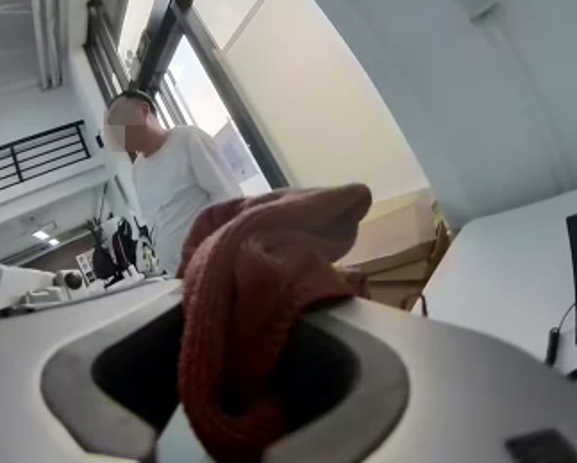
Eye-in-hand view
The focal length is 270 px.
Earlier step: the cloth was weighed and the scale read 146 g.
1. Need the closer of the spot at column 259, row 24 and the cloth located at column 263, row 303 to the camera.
the cloth located at column 263, row 303
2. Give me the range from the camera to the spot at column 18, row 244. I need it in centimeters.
about 356 cm
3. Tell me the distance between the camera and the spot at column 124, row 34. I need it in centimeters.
about 204 cm
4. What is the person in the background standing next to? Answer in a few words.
The windows
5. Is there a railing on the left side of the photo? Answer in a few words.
Yes, a dark railing
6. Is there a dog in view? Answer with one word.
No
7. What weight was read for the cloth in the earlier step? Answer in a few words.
146 g
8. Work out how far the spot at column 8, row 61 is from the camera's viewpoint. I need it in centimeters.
about 230 cm
